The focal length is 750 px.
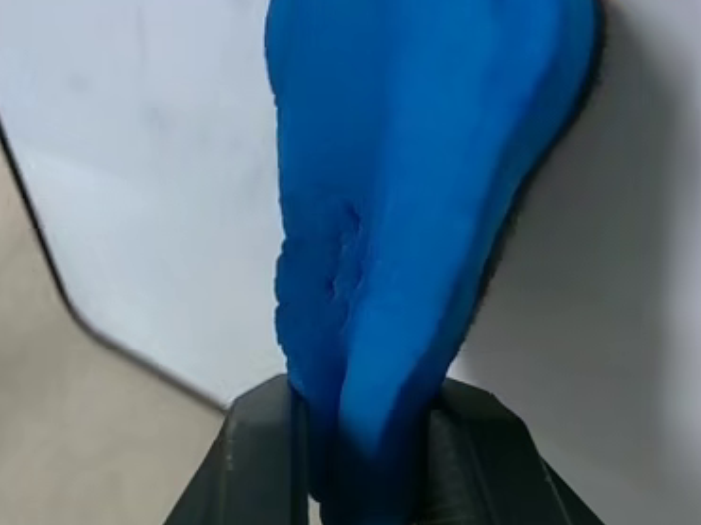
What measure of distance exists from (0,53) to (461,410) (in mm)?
131

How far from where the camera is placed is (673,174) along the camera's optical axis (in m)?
0.090

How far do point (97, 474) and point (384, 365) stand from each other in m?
0.135

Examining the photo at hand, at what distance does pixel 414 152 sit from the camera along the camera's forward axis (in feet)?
0.274

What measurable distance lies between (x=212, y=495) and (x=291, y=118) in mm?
45

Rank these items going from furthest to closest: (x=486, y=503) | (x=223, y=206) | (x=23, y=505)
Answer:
(x=23, y=505)
(x=223, y=206)
(x=486, y=503)

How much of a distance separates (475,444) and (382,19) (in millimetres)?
46

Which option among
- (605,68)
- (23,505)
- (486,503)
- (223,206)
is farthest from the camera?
(23,505)

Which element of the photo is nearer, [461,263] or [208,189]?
[461,263]

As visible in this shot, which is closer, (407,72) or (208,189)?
(407,72)

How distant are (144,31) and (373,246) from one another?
68mm

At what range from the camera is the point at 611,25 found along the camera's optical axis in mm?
87

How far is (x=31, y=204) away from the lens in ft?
0.618

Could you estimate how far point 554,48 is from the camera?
74mm

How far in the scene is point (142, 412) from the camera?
0.195 m

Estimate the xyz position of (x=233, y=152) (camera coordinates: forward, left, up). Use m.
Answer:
(0.131, 0.021, 0.019)

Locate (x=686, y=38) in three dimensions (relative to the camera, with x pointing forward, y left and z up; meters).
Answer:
(0.083, -0.035, 0.023)

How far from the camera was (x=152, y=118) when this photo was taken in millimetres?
140

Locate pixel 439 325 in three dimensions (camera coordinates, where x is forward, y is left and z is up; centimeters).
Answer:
(8.3, -1.0, -0.7)

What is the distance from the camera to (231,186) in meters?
0.137

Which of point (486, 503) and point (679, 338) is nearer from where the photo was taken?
point (486, 503)

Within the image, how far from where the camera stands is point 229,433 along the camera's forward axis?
0.076m

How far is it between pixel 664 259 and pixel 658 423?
0.028 meters
